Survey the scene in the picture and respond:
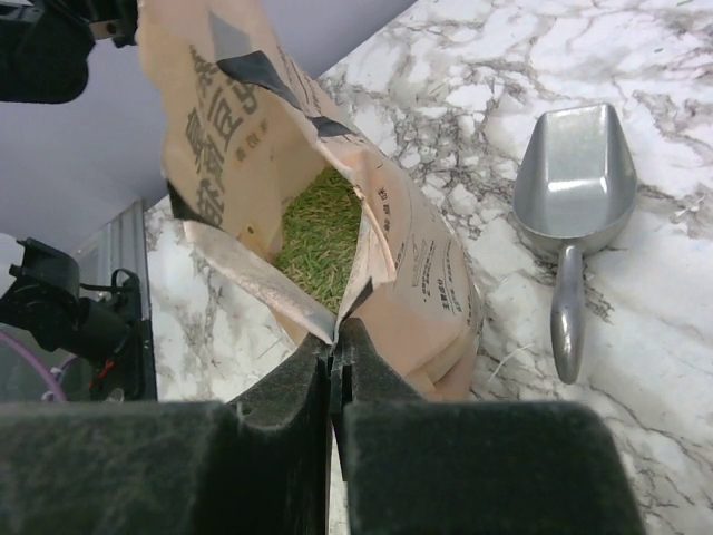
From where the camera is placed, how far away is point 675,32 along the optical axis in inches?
15.34

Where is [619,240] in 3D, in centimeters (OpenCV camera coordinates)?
(18.8, -2.1, 31.2)

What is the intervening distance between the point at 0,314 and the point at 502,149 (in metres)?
0.501

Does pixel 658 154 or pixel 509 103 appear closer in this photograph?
pixel 658 154

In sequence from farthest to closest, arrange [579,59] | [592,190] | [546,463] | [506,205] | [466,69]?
[466,69] → [579,59] → [506,205] → [592,190] → [546,463]

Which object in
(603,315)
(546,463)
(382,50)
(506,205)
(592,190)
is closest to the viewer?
(546,463)

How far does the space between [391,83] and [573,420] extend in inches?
22.99

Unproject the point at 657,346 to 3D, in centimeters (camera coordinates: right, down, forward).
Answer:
(18.4, 4.7, 26.6)

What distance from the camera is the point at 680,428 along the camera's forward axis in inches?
9.45

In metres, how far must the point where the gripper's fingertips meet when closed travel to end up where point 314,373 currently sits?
0.057

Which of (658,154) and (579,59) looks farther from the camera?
(579,59)

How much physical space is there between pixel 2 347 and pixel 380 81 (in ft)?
2.256

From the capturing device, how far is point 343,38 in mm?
670

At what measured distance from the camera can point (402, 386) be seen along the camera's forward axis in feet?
0.284

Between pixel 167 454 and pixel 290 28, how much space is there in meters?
0.710

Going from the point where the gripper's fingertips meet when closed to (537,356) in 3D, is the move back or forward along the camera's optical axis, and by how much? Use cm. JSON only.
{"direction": "forward", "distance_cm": 14.7}

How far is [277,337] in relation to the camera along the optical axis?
16.43 inches

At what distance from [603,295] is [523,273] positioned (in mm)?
57

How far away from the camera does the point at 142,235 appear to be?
0.657 m

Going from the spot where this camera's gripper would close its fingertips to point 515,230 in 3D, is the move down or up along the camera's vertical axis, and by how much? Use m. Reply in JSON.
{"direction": "up", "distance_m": 0.050}

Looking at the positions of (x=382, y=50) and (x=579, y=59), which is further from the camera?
(x=382, y=50)

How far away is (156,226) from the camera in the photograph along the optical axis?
25.68 inches

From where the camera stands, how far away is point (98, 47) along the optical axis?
57.0 centimetres

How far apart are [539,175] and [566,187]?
2.4 centimetres

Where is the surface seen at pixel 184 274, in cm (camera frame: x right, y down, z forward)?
(-21.8, 0.6, 54.7)

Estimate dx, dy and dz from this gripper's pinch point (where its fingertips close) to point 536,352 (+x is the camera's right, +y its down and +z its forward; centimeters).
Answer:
(12.8, 3.9, 14.9)

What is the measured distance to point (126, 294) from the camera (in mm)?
573
